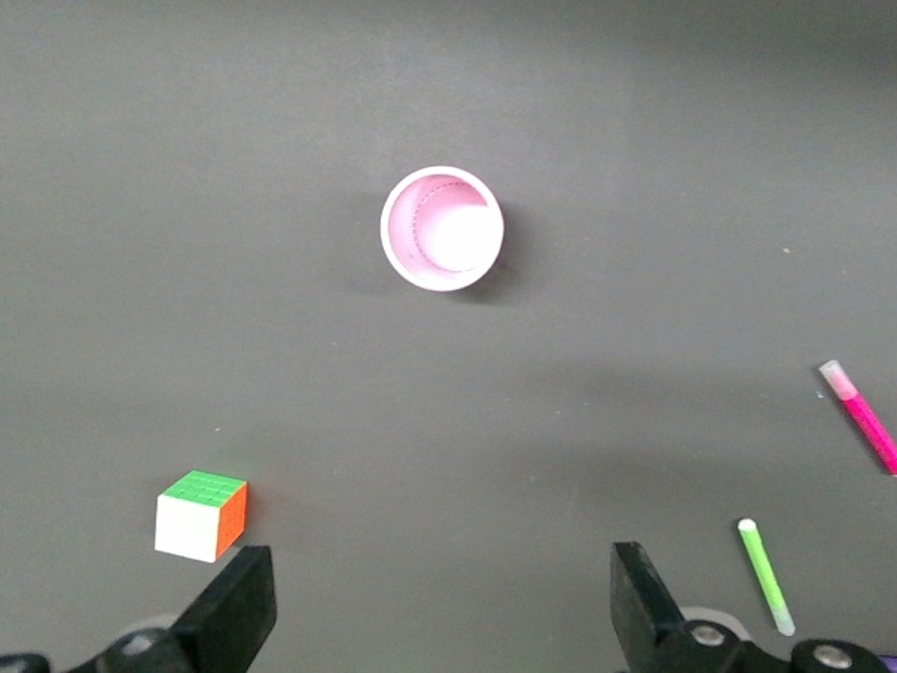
Need to align with the pink cup at 441,227: what's my horizontal and vertical correction? 0.025 meters to the left, then 0.152 meters up
How much more must the gripper move forward for its fingers to be level with the pink cup at 441,227? Around 0.359 meters
